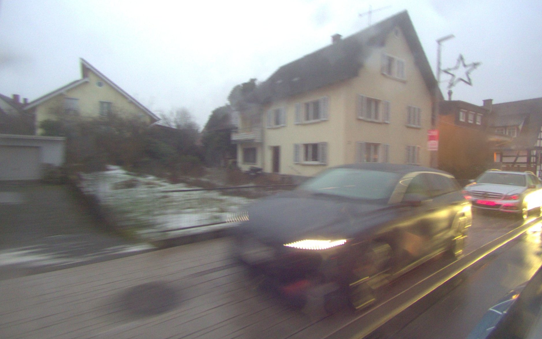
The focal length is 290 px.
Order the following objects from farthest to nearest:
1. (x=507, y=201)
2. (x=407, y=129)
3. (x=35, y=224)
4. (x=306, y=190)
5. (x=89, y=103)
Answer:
(x=89, y=103), (x=407, y=129), (x=507, y=201), (x=35, y=224), (x=306, y=190)

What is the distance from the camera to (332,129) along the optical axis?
15765 millimetres

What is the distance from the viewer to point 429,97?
19.4 m

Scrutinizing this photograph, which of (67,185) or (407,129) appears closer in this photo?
(67,185)

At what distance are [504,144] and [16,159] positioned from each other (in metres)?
41.9

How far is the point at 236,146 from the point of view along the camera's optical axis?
91.6 ft

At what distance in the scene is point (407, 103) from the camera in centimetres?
1801

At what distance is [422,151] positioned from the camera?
19184 mm

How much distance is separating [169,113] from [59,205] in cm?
2324

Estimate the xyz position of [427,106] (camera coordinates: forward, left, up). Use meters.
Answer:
(19.36, -10.55, 4.11)

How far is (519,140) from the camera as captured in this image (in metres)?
29.1

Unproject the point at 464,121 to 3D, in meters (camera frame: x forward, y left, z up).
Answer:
(22.90, -15.47, 3.69)

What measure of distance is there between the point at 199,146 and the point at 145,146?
8465mm

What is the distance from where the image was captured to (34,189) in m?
14.6

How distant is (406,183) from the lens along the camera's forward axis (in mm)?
4123

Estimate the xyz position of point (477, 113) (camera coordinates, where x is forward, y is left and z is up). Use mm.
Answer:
(24136, -17363, 4497)

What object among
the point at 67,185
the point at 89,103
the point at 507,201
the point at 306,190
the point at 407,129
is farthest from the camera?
the point at 89,103

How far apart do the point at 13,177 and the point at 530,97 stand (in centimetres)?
4686

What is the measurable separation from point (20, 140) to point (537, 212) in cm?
2643

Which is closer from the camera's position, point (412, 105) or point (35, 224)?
point (35, 224)

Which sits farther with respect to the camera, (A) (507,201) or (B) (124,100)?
(B) (124,100)

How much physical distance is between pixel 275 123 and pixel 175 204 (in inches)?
573

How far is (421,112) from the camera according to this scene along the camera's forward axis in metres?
18.9
